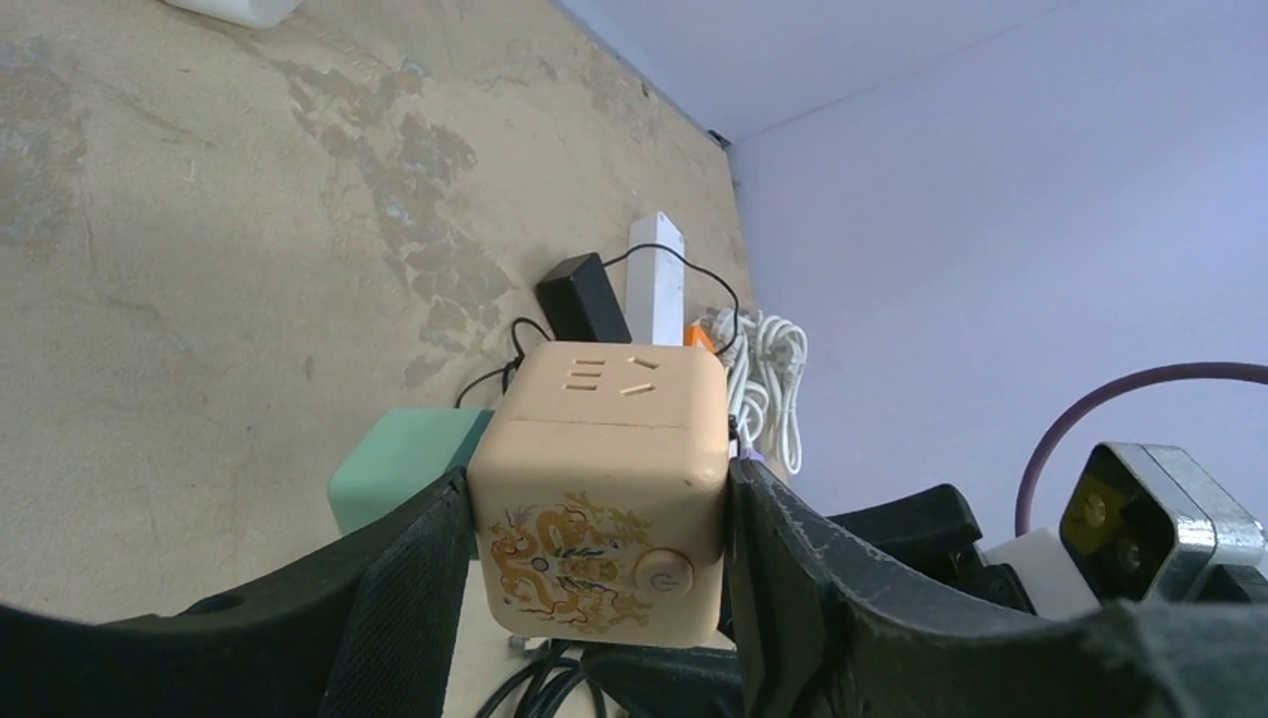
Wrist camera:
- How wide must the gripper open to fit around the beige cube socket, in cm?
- About 5.2 centimeters.
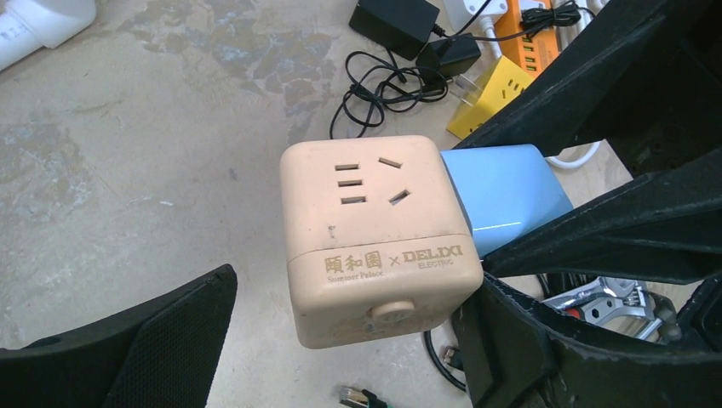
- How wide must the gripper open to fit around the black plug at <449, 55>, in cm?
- About 5.1 centimeters.
